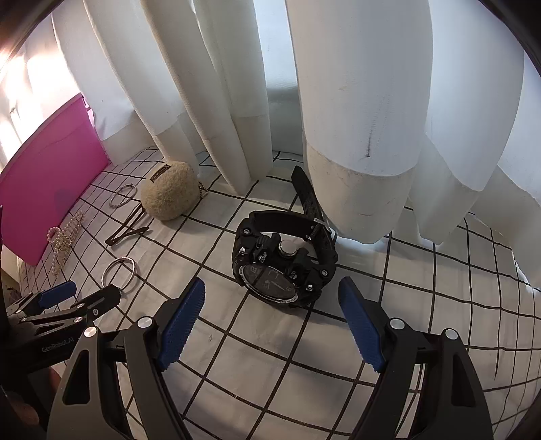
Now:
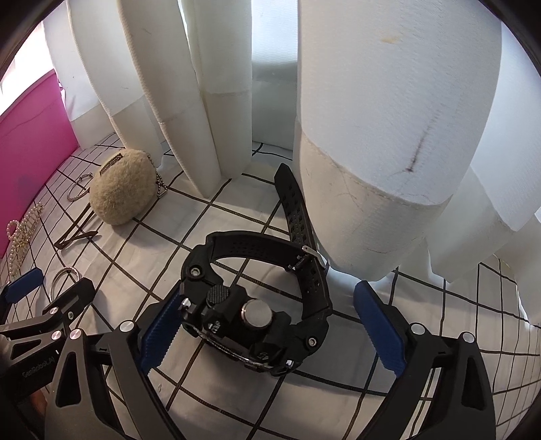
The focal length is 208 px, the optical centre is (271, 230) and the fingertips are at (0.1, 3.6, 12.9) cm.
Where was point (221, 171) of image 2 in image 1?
[250, 175]
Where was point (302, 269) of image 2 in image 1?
[316, 237]
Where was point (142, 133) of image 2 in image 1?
[182, 149]
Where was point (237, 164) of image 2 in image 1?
[263, 169]
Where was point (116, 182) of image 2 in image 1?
[169, 185]
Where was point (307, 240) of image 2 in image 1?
[317, 216]
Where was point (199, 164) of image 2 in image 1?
[234, 170]
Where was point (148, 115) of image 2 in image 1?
[185, 134]
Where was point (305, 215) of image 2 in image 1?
[314, 199]
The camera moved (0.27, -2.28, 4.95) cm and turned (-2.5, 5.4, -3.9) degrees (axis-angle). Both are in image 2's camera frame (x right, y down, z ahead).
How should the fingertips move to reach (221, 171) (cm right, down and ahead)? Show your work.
Match in image 1: (250, 175)
Lens distortion: too large to triangulate
Depth by eye ≈ 15.5 cm
Right of the camera ≈ -3.9 cm
Down from the camera ≈ -4.6 cm
Offset = (right, down, depth) - fingertips = (-3.9, -4.6, 15.5) - (0.1, 3.6, 12.9) = (-4.0, -8.2, 2.6) cm
If I closed now, would that point be between the fingertips? no
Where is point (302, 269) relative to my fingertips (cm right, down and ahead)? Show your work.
Match in image 1: (316, 237)
Lens distortion: small
Without the rotation = (316, 237) rotated by (2.5, -5.4, 3.9) degrees = (296, 230)
Disparity in y = 230 - 269 = -39 px
Pixels from centre = 230 - 230 = 0 px
Depth = (focal length · move down - pixels from centre · move ahead) / disparity = (208 · (-2.28) - 0 · 4.95) / (-39) = (-474.24 - 0) / (-39) = -474.24 / (-39) = 12.2 cm
Right of the camera = (x - centre x) · depth / focal length = (302 - 271) · 12.2 / 208 = 1.8 cm
Down from the camera = (y - centre y) · depth / focal length = (269 - 230) · 12.2 / 208 = 2.3 cm
Offset = (right, down, depth) - fingertips = (1.8, 2.3, 12.2) - (0.1, 3.6, 12.9) = (1.7, -1.3, -0.7) cm
If I closed now, would that point be between the fingertips? maybe
